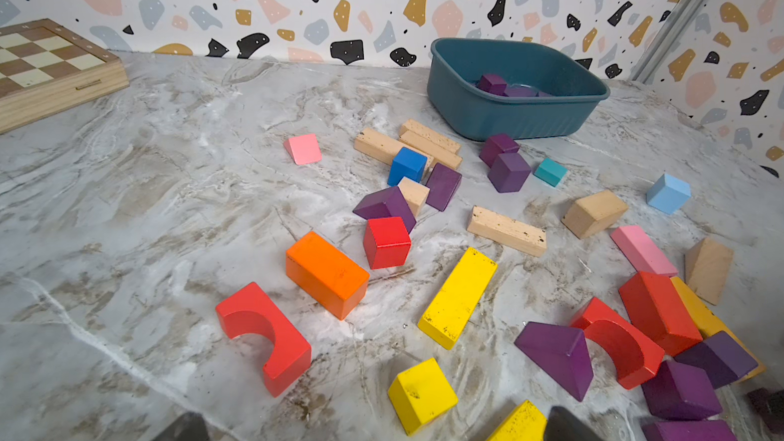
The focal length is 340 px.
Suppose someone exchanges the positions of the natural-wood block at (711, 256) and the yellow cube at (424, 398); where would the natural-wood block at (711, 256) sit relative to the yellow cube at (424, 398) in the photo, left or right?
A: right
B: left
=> B
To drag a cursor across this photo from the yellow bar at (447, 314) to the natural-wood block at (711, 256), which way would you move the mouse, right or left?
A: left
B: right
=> B
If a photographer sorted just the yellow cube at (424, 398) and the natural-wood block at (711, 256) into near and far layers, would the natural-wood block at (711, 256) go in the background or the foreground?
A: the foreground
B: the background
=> B
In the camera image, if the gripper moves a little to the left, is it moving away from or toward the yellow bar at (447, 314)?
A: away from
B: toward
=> A
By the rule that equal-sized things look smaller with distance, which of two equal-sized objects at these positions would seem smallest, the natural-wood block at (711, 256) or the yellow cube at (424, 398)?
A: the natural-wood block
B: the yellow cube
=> A
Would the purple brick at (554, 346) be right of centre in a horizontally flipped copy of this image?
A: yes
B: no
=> B
